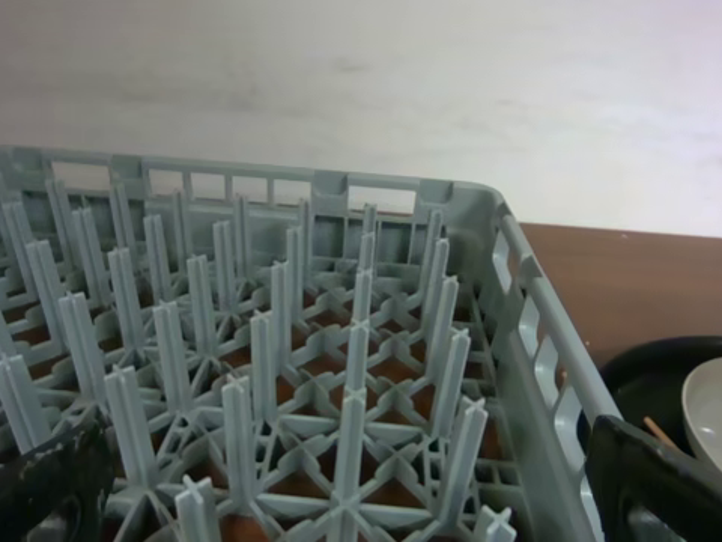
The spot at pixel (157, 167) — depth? 439 millimeters
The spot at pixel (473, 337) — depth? 396 millimeters
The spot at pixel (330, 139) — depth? 580 millimeters
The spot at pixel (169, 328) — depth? 273 millimeters
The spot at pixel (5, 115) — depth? 565 millimeters
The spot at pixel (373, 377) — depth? 344 millimeters
